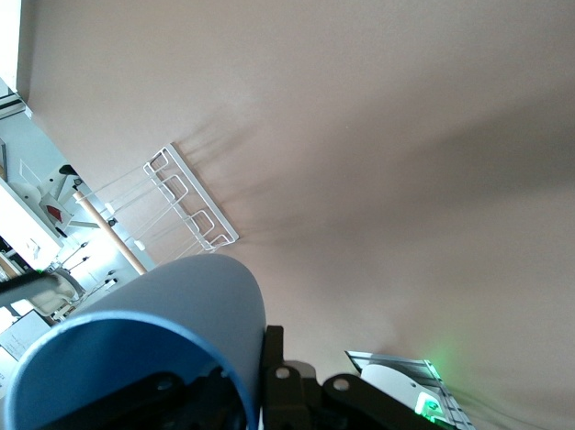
The point at 160,76 — depth in mm? Roughly is fine. Answer in a sentence.
I'd say 577 mm.
Roughly how far is the rack at 190,203 from the cup at 168,317 in the actual scene in mm? Roughly is fine. Tell me briefly.
675 mm
The rack at 190,203 is how far from the camera in mm? Roughly is fine. Answer in a sentence.
The camera is 751 mm from the rack at 190,203.
